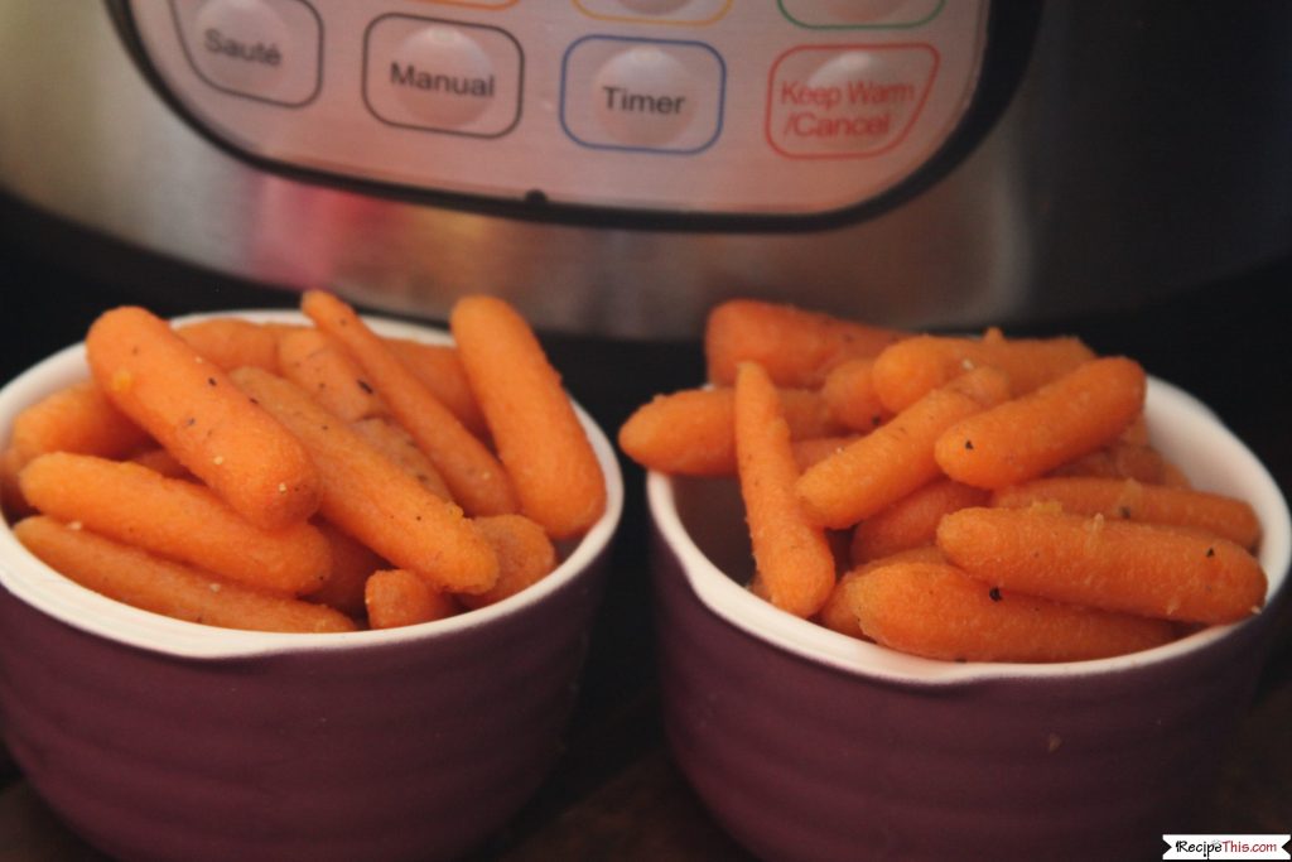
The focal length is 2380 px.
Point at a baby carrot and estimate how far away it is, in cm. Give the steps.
Position in the image: (168, 583)
Opposite edges: (13, 531), (352, 630)
Size in the image = sqrt((352 - 13)**2 + (630 - 531)**2) = 353 px
Actual size ~ 5.2 cm
Depth = focal length * actual size / size in the image = 2380 * 5.2 / 353 = 35.1 cm
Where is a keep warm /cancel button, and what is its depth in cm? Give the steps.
Position in the image: (847, 99)
Opposite edges: (767, 119), (935, 73)
Size in the image = sqrt((935 - 767)**2 + (119 - 73)**2) = 174 px
Actual size ~ 2.8 cm
Depth = focal length * actual size / size in the image = 2380 * 2.8 / 174 = 38.3 cm
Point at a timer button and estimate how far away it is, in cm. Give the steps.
Position in the image: (642, 95)
Opposite edges: (562, 88), (721, 100)
Size in the image = sqrt((721 - 562)**2 + (100 - 88)**2) = 159 px
Actual size ~ 2.6 cm
Depth = focal length * actual size / size in the image = 2380 * 2.6 / 159 = 38.9 cm
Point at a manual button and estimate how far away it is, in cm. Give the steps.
Position in the image: (443, 75)
Opposite edges: (366, 59), (520, 94)
Size in the image = sqrt((520 - 366)**2 + (94 - 59)**2) = 158 px
Actual size ~ 2.5 cm
Depth = focal length * actual size / size in the image = 2380 * 2.5 / 158 = 37.7 cm
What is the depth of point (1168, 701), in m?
0.346
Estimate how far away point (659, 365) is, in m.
0.413
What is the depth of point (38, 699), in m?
0.351
